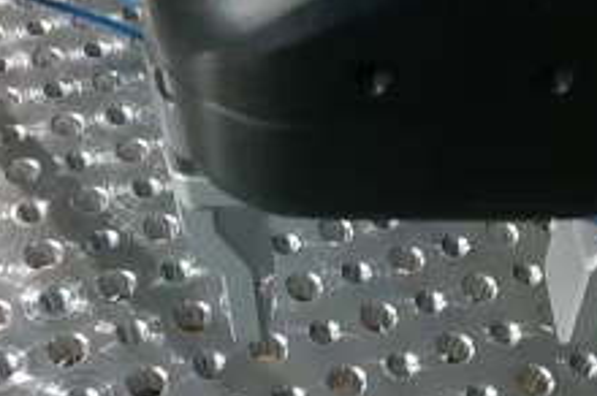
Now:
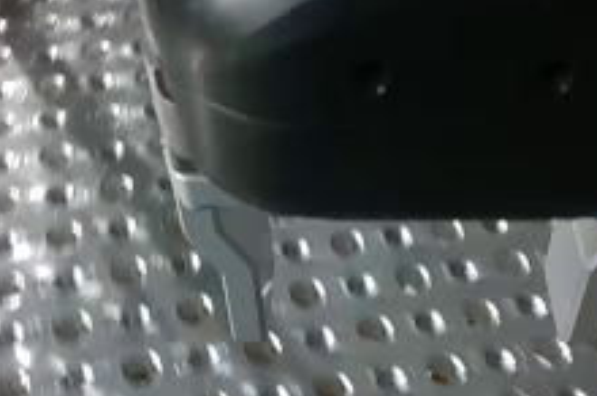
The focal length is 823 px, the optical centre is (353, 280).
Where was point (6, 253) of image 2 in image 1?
[5, 374]
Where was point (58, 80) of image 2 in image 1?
[31, 162]
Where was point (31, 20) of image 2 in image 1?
out of view
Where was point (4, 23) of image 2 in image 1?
out of view
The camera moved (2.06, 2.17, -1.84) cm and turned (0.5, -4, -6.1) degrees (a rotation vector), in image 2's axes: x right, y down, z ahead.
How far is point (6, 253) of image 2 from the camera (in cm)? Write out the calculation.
Same point in image 1: (5, 374)
Lens distortion: small
Corrected for the turn = (5, 374) rotated by (-0.5, 4, 6.1) degrees = (62, 345)
Parallax in y = 345 - 253 = 92 px
Pixels from centre = 345 - 280 = 65 px
Depth = (focal length * move down - pixels from centre * move ahead) / parallax = (823 * 2.17 - 65 * (-1.84)) / 92 = (1785.91 - (-119.6)) / 92 = 1905.51 / 92 = 20.7 cm
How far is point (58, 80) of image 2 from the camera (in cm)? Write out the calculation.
Same point in image 1: (31, 162)
Lens distortion: small
Corrected for the turn = (31, 162) rotated by (-0.5, 4, 6.1) degrees = (109, 142)
Parallax in y = 142 - 80 = 62 px
Pixels from centre = 142 - 280 = -138 px
Depth = (focal length * move down - pixels from centre * move ahead) / parallax = (823 * 2.17 - (-138) * (-1.84)) / 62 = (1785.91 - 253.92) / 62 = 1531.99 / 62 = 24.7 cm
